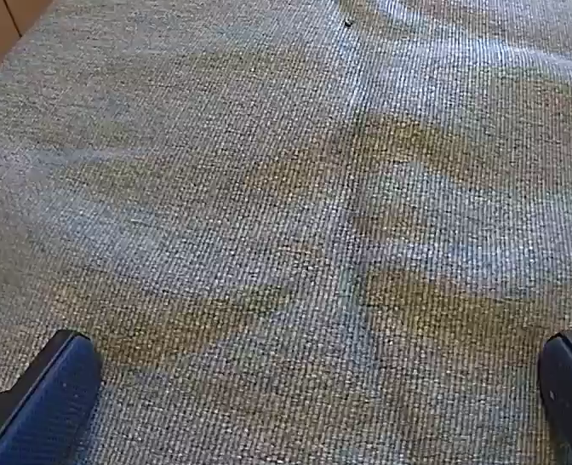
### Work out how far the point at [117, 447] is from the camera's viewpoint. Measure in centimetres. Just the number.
10

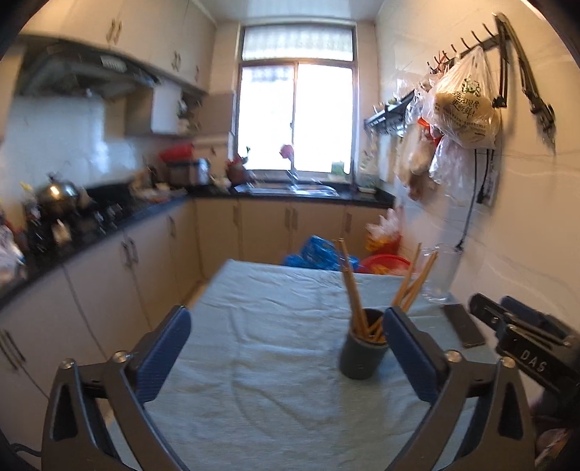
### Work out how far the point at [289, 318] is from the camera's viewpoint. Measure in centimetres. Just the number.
47

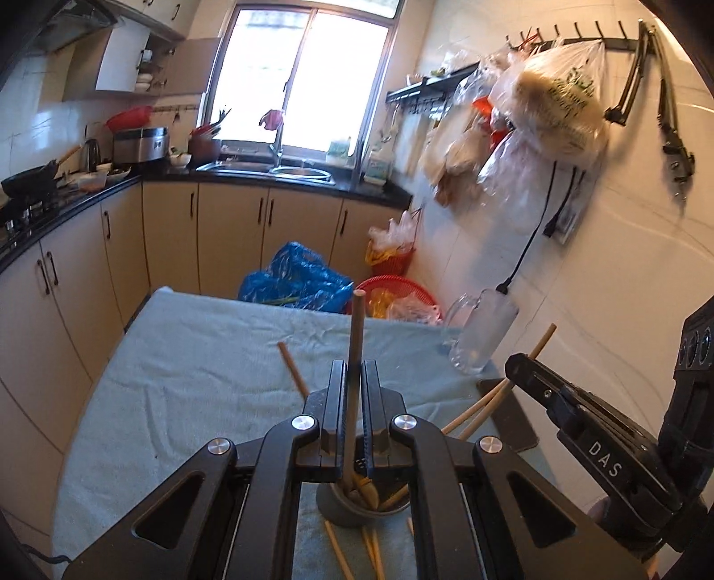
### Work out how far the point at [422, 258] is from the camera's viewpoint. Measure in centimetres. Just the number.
117

